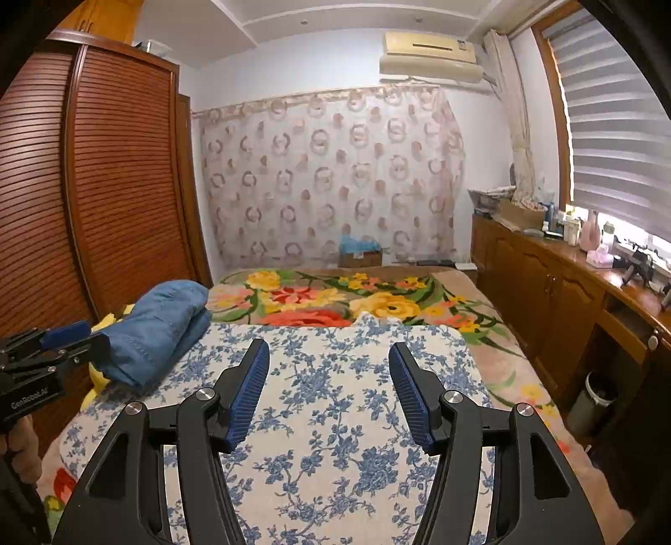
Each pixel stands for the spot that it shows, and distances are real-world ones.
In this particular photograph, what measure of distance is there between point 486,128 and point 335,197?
60.97 inches

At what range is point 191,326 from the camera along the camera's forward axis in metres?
0.499

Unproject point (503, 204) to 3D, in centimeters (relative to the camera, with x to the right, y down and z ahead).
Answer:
(130.1, -54.9, 154.1)

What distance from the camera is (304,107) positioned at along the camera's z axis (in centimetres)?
183.1

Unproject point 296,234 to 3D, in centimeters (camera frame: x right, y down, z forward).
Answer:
(-27.3, -38.2, 224.6)

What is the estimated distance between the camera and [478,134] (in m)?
1.733

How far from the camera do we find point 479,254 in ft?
6.505

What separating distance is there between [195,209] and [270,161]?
81.7cm

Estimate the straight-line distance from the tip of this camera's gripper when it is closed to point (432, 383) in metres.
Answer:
0.057

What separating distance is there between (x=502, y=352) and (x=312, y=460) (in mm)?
800

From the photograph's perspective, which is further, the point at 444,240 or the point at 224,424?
the point at 444,240

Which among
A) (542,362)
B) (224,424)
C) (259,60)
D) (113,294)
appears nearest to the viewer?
(224,424)

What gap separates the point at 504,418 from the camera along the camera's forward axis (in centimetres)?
6.7

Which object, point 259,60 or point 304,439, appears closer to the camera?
point 304,439

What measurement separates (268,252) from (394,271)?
1.254m

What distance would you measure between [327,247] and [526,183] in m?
1.802

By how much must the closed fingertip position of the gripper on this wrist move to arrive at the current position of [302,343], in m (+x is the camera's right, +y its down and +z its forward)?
(-0.049, 0.089, 0.356)

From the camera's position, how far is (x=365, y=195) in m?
2.075

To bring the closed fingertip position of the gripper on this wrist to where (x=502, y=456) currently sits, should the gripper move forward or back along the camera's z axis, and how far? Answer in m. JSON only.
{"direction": "back", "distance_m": 0.071}

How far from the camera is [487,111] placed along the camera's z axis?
1.625m

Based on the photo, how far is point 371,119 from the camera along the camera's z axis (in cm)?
182.0

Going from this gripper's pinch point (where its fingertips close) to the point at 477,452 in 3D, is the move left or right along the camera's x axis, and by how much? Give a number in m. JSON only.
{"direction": "right", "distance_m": 0.042}

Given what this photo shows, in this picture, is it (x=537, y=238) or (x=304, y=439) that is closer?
(x=304, y=439)

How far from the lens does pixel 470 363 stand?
375mm

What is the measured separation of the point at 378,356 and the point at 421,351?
3.12 inches

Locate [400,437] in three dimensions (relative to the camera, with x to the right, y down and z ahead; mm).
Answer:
(92, 201, 274)

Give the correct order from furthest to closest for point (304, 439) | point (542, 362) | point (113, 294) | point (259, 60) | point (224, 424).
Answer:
point (259, 60) → point (542, 362) → point (113, 294) → point (304, 439) → point (224, 424)
